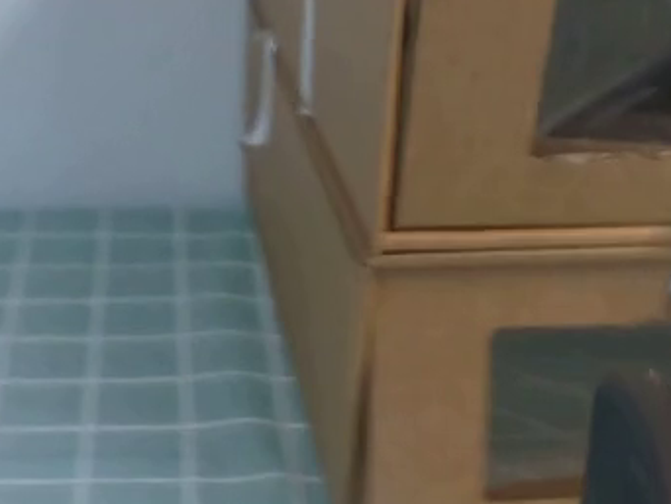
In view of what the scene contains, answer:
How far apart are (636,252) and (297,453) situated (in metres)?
0.201

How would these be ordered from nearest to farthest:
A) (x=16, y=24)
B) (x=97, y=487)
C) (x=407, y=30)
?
(x=407, y=30) → (x=97, y=487) → (x=16, y=24)

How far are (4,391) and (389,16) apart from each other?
321 mm

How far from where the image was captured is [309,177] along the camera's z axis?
53.8cm

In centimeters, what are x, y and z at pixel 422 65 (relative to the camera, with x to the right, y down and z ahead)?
(2.8, -6.0, 38.6)

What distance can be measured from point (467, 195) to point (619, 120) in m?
0.056

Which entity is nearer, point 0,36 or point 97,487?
point 97,487

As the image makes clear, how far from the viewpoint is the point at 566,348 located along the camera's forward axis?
0.454m

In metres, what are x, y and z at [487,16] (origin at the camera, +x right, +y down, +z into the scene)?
(0.048, -0.075, 0.382)

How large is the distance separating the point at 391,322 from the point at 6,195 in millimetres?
423

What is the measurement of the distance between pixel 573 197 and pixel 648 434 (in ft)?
1.066

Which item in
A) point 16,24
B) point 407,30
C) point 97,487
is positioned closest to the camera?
point 407,30

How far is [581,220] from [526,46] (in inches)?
2.81

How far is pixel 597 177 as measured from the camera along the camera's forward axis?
42.1 cm

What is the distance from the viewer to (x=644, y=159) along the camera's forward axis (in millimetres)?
422

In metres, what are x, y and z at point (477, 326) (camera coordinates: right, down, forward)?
(0.052, 0.027, 0.444)

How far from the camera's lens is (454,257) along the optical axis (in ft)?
1.401

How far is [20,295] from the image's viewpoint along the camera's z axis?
2.264 ft

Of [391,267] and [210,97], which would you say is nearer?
[391,267]

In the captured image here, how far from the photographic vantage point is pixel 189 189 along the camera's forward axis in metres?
0.797

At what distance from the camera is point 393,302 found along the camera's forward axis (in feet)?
1.431

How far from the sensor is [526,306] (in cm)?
44.2
